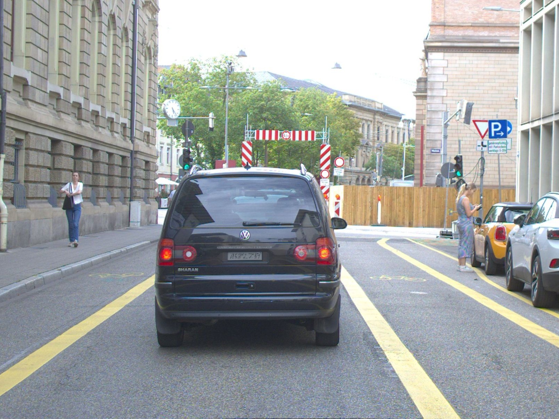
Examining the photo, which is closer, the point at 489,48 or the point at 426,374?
the point at 426,374

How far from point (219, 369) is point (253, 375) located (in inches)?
16.2

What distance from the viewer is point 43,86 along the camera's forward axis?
29.0 m

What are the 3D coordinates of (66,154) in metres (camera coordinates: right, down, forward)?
(-5.81, -1.50, 32.67)

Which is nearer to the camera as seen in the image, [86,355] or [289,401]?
[289,401]

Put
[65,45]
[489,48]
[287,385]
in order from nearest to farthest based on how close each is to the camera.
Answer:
[287,385], [65,45], [489,48]

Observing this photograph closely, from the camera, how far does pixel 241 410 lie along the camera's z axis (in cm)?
827

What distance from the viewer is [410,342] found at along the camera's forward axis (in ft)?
40.4

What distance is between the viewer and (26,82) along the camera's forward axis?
90.6 feet

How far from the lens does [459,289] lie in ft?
62.6

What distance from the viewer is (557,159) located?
40153 millimetres

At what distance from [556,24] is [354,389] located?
1300 inches

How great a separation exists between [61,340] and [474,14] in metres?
54.3

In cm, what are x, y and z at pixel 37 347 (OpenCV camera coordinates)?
(-236, 134, 1170)

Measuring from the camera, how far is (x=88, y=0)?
1415 inches

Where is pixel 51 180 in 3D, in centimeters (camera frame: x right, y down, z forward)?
(-567, -72, 2984)

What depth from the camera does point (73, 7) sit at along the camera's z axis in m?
32.8

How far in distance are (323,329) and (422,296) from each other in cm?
684

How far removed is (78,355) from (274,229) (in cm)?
218

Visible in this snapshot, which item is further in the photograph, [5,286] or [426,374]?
[5,286]

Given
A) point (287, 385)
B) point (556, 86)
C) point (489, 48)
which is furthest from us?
point (489, 48)

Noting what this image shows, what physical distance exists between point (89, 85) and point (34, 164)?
8004 millimetres

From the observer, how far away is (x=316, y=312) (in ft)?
34.5
